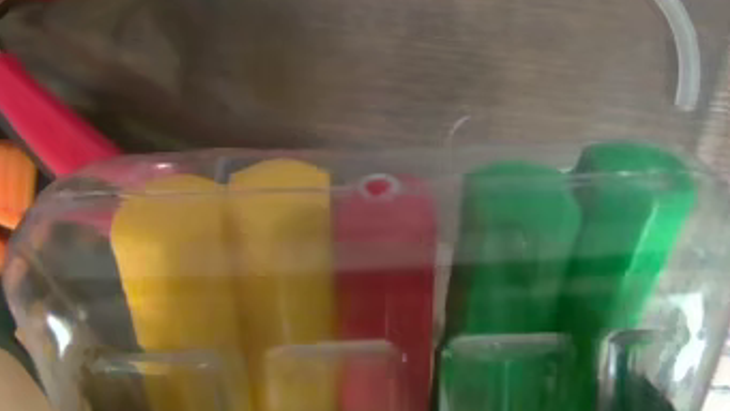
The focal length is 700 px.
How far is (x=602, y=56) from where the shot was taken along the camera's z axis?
152 mm

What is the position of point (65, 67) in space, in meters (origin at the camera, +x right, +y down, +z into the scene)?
(-0.064, -0.030, 0.148)

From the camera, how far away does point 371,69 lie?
0.497ft

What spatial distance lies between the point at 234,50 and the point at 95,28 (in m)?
0.029

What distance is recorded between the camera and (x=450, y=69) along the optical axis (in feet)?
0.499

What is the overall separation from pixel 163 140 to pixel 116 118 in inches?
0.43

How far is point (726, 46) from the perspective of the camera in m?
0.152

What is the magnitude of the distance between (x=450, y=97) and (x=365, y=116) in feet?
0.064

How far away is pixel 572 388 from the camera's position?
0.067 metres

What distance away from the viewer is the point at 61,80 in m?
0.148

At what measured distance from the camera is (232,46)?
0.148 meters

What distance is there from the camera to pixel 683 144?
0.159 m

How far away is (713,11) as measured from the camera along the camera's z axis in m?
0.150

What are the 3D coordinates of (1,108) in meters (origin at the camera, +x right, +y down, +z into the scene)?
(-0.068, -0.018, 0.130)

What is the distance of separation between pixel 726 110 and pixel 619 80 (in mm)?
27

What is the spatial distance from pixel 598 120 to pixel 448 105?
3.5 cm

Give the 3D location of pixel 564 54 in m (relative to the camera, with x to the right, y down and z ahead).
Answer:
(0.044, -0.034, 0.152)
